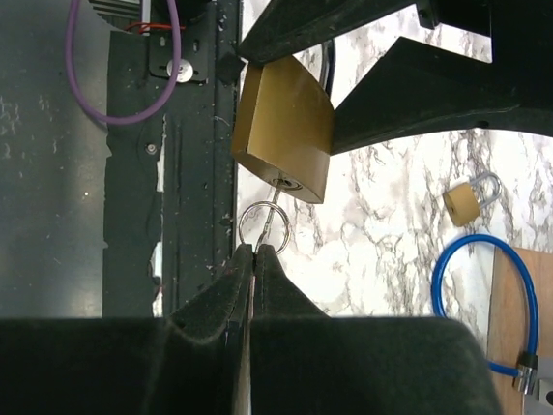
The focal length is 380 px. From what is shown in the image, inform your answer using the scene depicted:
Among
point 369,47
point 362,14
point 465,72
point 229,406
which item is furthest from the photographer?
point 369,47

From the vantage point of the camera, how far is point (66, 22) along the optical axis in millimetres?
411

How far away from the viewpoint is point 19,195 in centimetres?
38.8

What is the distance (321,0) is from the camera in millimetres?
130

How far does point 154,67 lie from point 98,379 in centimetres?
45.9

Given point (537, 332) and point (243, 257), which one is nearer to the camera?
point (243, 257)

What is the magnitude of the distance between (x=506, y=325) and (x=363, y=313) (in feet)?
0.844

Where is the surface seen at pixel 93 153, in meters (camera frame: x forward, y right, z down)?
(0.414, -0.202, -0.060)

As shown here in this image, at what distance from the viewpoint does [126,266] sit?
42.0 cm

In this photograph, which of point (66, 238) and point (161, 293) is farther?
point (161, 293)

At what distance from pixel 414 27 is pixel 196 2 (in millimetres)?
350

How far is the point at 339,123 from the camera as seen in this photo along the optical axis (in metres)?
0.196

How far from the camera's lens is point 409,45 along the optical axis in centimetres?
19.5

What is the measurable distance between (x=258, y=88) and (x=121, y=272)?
0.340 meters

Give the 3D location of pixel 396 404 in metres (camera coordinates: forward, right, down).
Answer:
(0.030, 0.009, 0.015)

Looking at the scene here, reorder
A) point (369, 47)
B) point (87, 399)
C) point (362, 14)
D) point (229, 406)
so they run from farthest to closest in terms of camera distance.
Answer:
point (369, 47) > point (362, 14) > point (229, 406) > point (87, 399)

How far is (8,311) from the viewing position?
37.9cm

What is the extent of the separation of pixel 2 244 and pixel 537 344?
0.737 metres

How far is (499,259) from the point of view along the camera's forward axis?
605 mm

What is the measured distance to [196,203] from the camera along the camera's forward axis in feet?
1.489

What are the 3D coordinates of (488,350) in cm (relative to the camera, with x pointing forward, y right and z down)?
(58.8, 32.9, 22.2)

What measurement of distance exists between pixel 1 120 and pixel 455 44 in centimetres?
64.2

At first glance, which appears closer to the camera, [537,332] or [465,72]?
[465,72]
